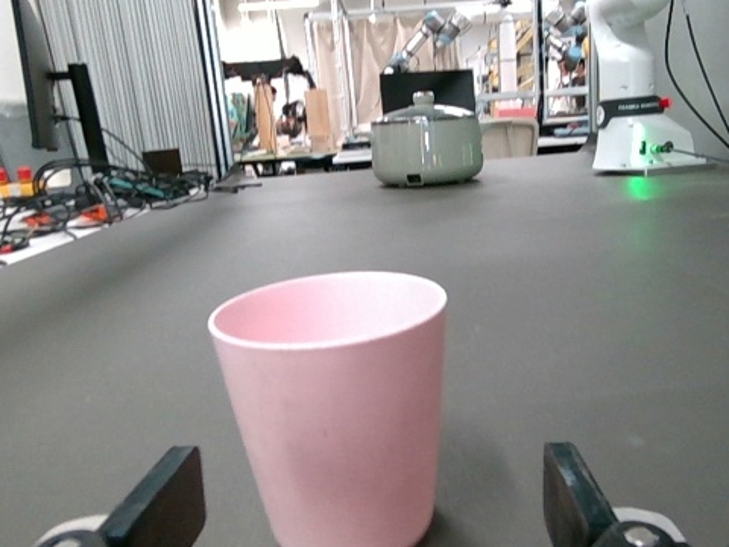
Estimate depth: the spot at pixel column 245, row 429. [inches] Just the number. 7.4
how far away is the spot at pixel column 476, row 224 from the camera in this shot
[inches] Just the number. 29.2
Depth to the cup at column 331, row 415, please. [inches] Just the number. 6.6
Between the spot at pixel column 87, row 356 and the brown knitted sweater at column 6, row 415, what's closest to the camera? Not in this picture
